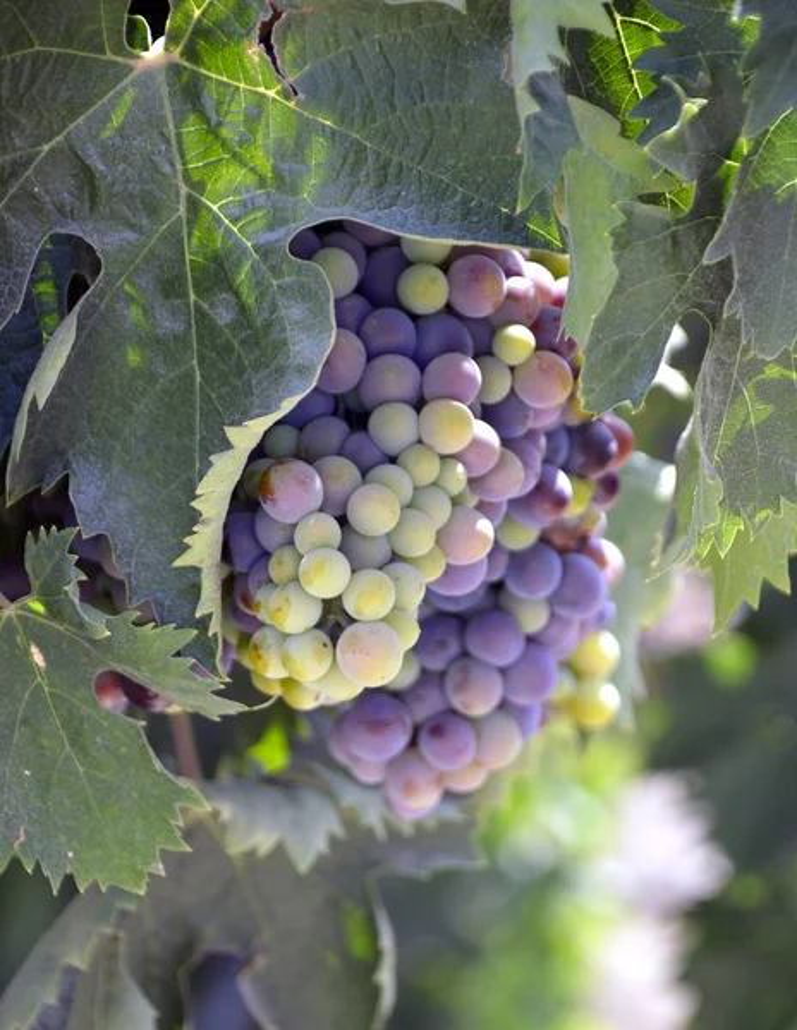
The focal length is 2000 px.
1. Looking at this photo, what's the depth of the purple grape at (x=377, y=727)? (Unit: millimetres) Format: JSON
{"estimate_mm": 464}
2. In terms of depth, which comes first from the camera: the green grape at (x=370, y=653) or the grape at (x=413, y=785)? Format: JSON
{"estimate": "green grape"}
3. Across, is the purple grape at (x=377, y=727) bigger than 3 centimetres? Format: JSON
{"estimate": false}
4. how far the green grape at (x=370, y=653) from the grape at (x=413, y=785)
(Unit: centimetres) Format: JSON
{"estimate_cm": 7.5}
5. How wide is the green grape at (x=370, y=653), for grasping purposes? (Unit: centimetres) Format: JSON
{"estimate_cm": 1.4}
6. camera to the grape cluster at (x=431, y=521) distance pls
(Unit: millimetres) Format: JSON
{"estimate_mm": 422}
